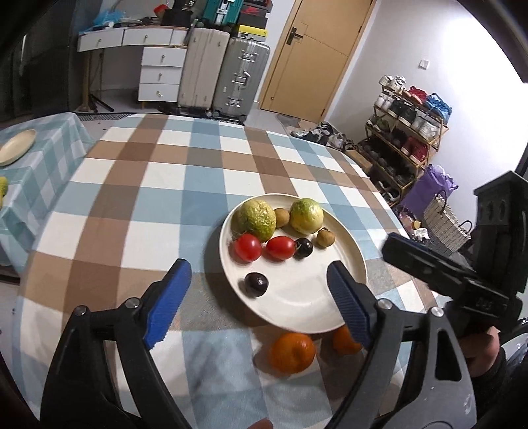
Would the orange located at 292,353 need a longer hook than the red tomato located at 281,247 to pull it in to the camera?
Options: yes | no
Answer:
no
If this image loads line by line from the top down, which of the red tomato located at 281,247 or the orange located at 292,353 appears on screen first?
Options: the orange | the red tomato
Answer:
the red tomato
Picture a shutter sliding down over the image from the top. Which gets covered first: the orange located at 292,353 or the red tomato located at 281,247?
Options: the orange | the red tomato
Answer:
the red tomato
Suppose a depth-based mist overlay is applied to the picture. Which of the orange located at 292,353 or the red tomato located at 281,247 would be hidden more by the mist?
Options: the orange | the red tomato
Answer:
the red tomato
